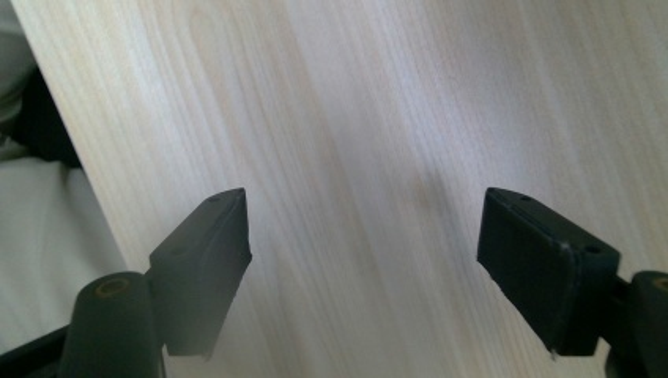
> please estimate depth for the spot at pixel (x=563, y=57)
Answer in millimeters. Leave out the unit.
125
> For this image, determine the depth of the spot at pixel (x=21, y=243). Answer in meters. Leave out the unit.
0.248
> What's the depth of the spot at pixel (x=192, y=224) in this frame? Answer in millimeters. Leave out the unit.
79
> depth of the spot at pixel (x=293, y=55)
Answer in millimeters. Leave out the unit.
136
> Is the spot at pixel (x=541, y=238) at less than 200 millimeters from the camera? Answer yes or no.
yes
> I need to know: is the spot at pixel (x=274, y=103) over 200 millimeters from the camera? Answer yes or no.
no
